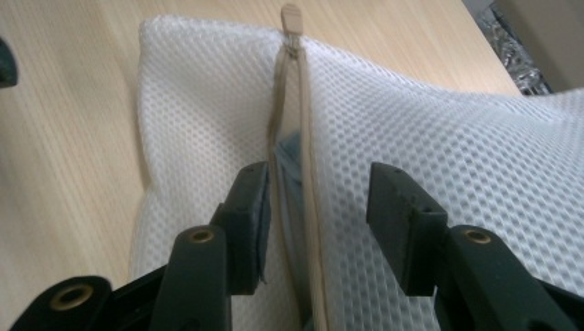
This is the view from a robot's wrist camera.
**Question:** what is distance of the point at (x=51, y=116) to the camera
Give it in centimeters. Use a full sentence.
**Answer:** The distance between the lens and the point at (x=51, y=116) is 14.3 centimetres.

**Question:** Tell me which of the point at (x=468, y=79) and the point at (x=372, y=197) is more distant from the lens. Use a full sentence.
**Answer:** Between the point at (x=468, y=79) and the point at (x=372, y=197), the one lying at greater depth is the point at (x=468, y=79).

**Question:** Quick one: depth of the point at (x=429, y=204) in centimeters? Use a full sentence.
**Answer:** Measured from the camera, the point at (x=429, y=204) is 7.3 centimetres away.

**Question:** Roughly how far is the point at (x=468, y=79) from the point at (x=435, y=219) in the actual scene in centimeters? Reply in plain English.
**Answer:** Straight-line distance, the point at (x=468, y=79) to the point at (x=435, y=219): 28.0 centimetres.

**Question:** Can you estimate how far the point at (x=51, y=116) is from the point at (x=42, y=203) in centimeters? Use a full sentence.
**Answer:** As the crow flies, the point at (x=42, y=203) to the point at (x=51, y=116) is 4.2 centimetres.

